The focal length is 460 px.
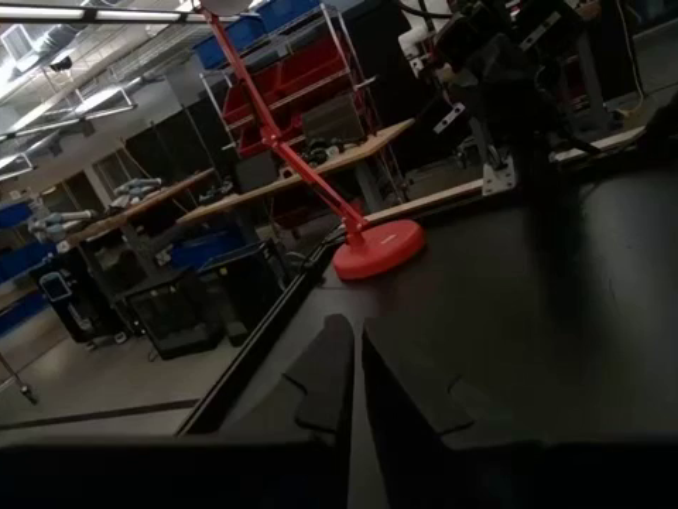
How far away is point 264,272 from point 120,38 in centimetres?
355.1

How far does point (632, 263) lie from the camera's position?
442 mm

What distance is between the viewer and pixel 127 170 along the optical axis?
16.386 feet

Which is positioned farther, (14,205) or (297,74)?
(14,205)

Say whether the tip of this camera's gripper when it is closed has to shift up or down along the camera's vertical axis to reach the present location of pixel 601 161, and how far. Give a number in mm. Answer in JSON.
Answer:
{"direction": "up", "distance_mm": 157}

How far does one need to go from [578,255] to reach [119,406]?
2898 millimetres

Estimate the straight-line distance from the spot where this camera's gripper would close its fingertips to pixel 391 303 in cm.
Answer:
46.3

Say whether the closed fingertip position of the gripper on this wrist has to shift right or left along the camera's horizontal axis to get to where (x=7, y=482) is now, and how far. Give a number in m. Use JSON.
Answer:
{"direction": "left", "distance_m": 0.030}

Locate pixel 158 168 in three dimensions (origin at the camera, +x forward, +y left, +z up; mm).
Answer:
(4945, 1995, 946)

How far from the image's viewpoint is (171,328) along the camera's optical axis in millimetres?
3113

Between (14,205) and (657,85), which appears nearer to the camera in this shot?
(657,85)

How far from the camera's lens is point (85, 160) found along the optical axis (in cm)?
500.9

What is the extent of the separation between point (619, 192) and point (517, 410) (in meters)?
0.404

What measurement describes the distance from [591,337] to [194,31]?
523.9 centimetres

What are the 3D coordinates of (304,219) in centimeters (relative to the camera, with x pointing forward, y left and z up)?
(383.8, 29.6, 29.0)

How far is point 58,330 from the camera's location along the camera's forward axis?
15.060ft

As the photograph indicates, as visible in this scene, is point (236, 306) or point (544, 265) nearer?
point (544, 265)

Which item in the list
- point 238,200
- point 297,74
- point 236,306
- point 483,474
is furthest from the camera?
point 297,74

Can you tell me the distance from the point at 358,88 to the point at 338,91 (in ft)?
0.671

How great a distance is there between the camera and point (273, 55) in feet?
13.781

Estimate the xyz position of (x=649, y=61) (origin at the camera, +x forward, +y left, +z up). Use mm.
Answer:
(3861, -2518, 1570)

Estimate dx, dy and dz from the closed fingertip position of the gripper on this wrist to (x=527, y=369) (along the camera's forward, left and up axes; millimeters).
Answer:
(245, -140, -68)

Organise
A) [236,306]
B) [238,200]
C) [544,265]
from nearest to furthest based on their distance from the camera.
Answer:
1. [544,265]
2. [236,306]
3. [238,200]

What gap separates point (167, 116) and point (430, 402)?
5.413 metres

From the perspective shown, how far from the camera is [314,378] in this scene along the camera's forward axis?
0.242ft

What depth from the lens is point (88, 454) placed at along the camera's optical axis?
1.32 inches

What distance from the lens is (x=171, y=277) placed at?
10.011 ft
